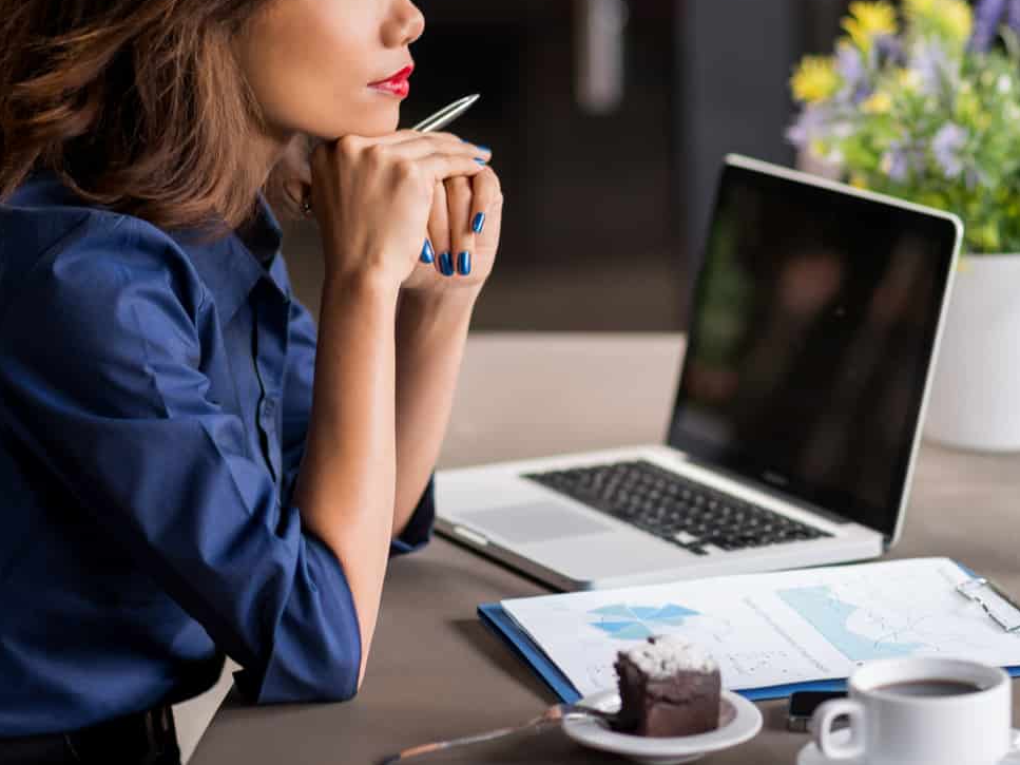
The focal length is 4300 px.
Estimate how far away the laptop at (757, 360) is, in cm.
281.5
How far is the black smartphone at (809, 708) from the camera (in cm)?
243.2
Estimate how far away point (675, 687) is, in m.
2.387
